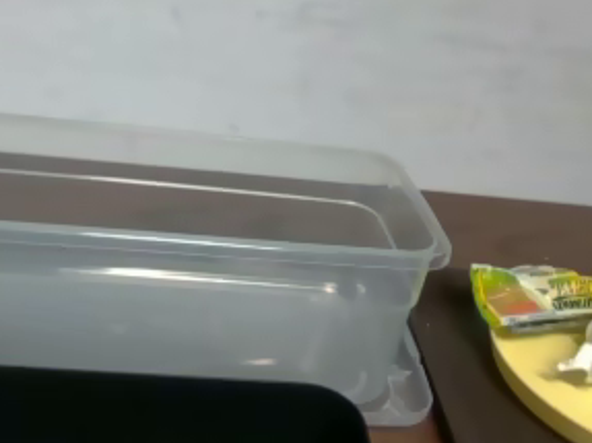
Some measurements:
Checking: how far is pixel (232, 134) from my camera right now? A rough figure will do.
62 centimeters.
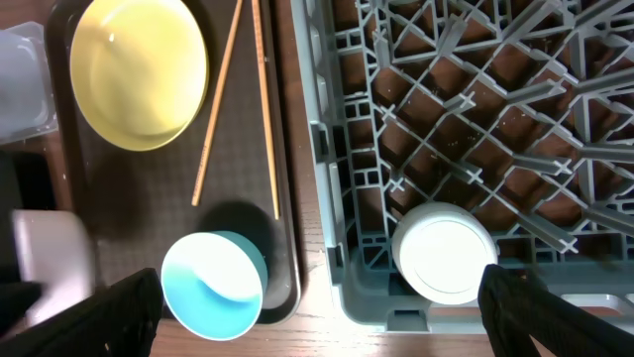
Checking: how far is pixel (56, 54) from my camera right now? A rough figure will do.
40 centimeters.
